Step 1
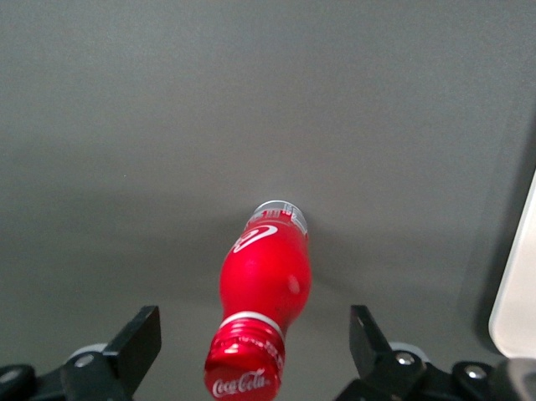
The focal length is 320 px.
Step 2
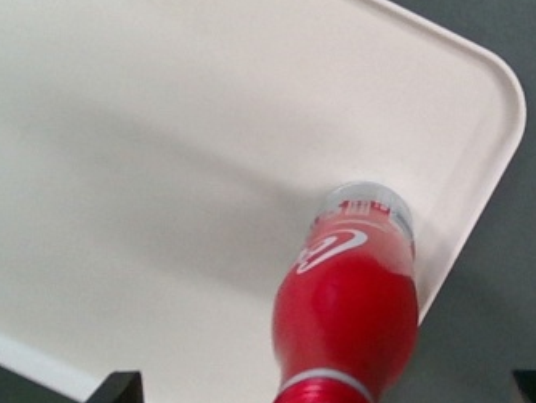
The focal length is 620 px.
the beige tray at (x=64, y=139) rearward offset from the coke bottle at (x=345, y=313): 0.141 meters.
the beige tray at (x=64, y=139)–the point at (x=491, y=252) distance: 0.227 meters.
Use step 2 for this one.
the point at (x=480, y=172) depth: 0.299 meters.
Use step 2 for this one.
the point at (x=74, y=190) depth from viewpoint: 0.339 meters.
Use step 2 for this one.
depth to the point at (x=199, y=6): 0.303 meters.
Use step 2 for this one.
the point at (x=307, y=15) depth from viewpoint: 0.295 meters.
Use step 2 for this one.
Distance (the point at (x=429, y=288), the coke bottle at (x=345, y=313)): 0.141 meters.
